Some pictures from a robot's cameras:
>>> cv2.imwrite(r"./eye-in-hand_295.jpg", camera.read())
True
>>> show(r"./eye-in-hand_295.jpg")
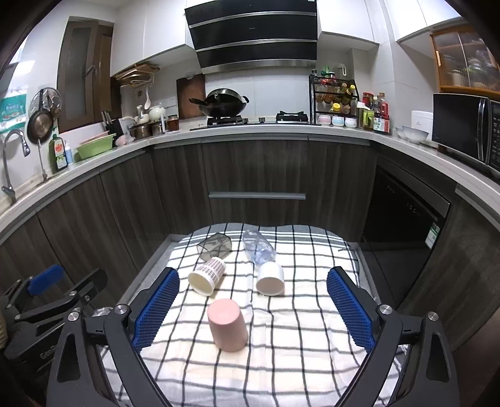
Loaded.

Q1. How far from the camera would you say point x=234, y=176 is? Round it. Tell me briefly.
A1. Looks like 110 centimetres.

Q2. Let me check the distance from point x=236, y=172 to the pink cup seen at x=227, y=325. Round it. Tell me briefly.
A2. It's about 92 centimetres.

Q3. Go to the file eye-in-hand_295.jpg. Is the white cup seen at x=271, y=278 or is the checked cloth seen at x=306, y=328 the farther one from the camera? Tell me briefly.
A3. The white cup is the farther one.

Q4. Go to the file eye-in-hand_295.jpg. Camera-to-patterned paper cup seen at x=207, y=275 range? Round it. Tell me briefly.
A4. Looks like 43 centimetres.

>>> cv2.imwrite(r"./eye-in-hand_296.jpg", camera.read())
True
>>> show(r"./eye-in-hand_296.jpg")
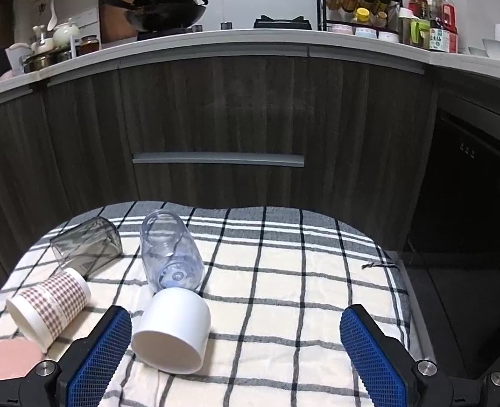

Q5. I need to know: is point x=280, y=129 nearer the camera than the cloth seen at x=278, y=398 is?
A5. no

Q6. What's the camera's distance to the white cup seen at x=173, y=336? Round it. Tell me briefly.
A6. It's 21 centimetres away.

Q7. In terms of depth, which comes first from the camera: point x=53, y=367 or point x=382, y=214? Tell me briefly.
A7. The closer one is point x=53, y=367.

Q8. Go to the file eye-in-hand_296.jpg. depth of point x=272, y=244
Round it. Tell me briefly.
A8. The camera is 41 centimetres from point x=272, y=244.

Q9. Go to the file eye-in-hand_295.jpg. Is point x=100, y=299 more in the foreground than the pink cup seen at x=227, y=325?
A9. no

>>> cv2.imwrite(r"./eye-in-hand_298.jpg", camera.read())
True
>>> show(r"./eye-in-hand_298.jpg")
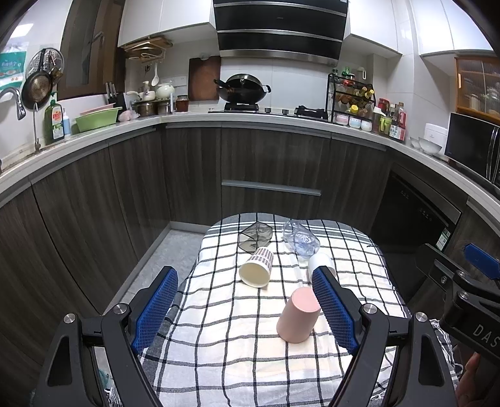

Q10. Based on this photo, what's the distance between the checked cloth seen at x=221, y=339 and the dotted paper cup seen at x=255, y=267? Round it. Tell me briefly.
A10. Looks like 18 centimetres.

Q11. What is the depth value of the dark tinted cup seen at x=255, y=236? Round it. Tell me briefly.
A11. 59 centimetres or so.

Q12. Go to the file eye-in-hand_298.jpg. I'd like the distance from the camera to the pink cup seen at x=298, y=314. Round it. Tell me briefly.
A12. Its depth is about 28 centimetres.

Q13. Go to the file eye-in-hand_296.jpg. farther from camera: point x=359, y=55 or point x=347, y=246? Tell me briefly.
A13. It would be point x=359, y=55.

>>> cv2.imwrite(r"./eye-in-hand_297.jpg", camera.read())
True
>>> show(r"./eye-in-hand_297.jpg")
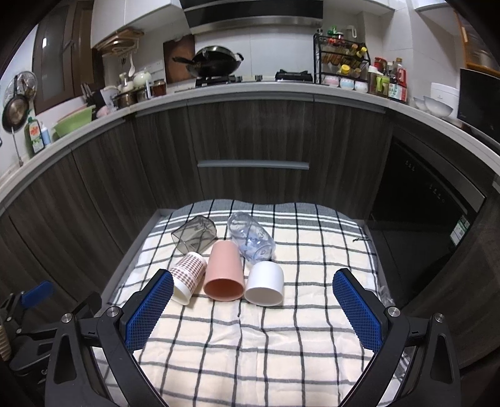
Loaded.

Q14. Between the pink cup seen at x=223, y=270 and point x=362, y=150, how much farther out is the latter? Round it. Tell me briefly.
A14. I'd say 49 centimetres.

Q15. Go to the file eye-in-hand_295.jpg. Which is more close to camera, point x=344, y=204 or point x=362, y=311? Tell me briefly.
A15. Point x=362, y=311 is closest.

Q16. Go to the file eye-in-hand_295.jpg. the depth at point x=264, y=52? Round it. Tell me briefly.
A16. Approximately 104 centimetres.

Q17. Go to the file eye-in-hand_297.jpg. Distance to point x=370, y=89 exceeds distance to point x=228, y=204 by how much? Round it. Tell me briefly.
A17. The gap is 21 centimetres.

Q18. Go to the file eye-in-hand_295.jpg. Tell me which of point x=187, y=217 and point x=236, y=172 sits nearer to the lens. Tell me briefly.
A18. It looks like point x=236, y=172 is nearer.

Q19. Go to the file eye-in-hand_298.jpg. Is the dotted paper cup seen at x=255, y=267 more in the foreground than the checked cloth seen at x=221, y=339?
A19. no

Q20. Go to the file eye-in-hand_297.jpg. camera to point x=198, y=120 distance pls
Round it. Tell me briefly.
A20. 84 centimetres, roughly.

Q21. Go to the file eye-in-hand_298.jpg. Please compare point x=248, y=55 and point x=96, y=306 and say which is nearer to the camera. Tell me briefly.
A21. Point x=96, y=306 is closer to the camera.

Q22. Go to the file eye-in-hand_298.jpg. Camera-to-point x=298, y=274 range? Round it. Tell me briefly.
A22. I'd estimate 48 centimetres.

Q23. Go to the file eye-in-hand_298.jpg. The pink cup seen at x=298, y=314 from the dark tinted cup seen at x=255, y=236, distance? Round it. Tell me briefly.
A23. I'd say 32 centimetres.

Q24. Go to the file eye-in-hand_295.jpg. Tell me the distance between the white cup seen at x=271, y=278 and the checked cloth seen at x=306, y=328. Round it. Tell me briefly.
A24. My estimate is 14 centimetres.

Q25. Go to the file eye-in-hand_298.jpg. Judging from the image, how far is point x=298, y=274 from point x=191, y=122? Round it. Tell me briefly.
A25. Around 96 centimetres.

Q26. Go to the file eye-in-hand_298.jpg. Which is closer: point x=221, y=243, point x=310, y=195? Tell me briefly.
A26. Closer: point x=221, y=243

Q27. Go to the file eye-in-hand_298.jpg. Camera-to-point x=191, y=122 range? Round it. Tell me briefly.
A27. Approximately 103 centimetres.

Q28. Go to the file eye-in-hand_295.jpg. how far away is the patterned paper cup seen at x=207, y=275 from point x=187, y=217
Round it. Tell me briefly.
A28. About 96 centimetres.

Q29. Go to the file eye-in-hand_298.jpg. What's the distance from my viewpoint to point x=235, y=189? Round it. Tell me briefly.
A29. It's 119 centimetres away.

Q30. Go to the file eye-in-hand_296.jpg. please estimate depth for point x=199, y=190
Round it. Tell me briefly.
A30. The camera is 100 centimetres from point x=199, y=190.

